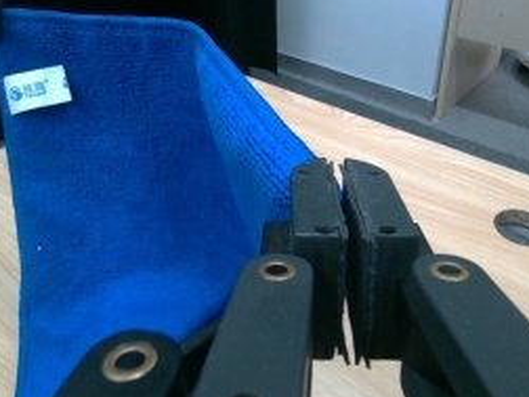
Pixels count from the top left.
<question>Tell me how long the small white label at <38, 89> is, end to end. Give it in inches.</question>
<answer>approx. 1.3 inches</answer>
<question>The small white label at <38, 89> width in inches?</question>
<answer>approx. 0.8 inches</answer>
